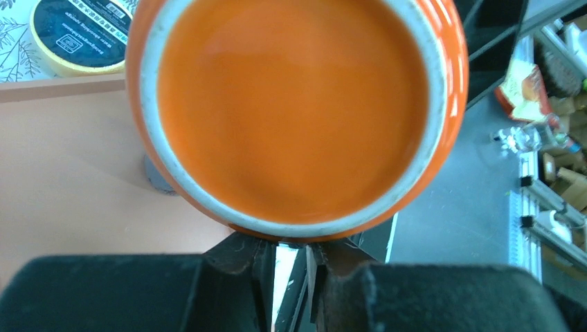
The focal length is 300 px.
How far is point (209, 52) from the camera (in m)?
0.080
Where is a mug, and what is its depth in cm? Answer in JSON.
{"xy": [290, 77], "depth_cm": 8.0}
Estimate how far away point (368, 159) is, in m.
0.086
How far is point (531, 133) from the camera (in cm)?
73.5
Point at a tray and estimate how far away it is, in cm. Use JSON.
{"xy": [82, 207], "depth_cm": 30.4}
